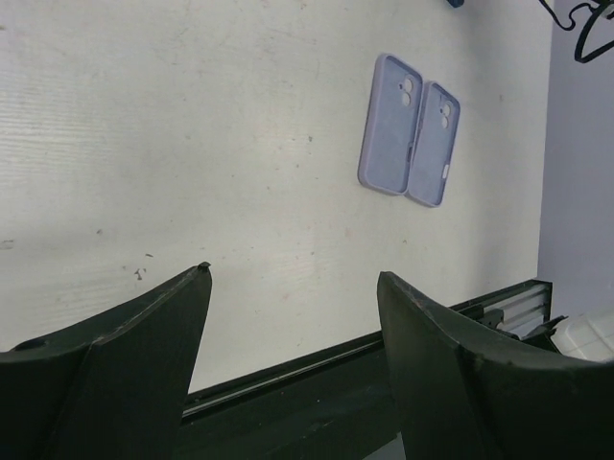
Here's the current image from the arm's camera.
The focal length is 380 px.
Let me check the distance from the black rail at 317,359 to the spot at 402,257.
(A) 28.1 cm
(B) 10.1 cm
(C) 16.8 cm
(C)
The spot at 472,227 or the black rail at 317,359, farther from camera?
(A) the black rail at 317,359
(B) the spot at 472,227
(B)
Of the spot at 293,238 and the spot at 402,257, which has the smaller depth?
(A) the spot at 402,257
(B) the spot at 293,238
(B)
